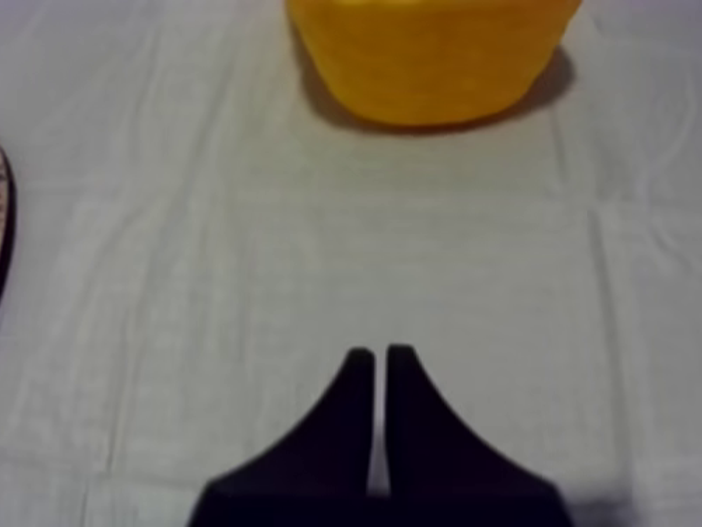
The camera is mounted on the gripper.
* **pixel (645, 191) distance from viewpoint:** 28.5 centimetres.
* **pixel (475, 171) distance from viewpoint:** 29.6 centimetres.
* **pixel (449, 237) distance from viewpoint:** 27.5 centimetres.
